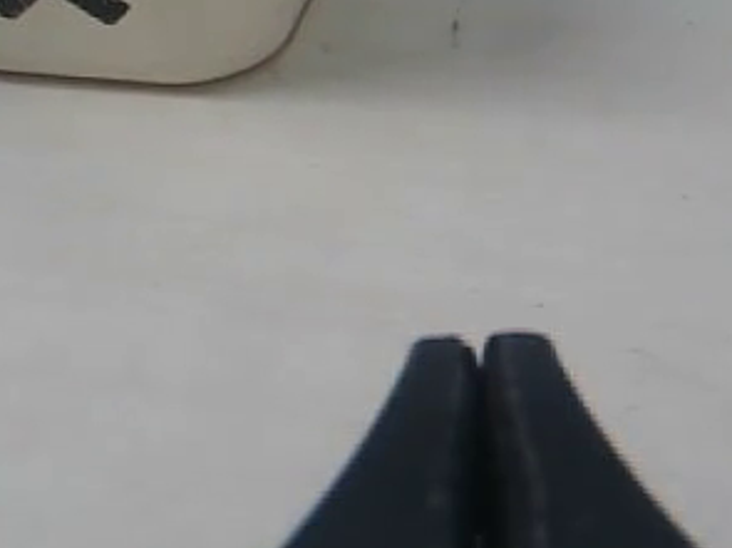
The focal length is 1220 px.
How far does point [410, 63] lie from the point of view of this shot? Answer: 49.8 centimeters
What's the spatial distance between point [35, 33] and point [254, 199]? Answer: 11.8 centimeters
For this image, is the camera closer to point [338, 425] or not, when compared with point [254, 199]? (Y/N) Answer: Y
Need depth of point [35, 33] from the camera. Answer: 47.6 centimeters
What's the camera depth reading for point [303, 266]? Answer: 40.6 centimeters
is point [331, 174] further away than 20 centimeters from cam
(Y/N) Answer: Y
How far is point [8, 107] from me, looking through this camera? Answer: 48.2 centimeters
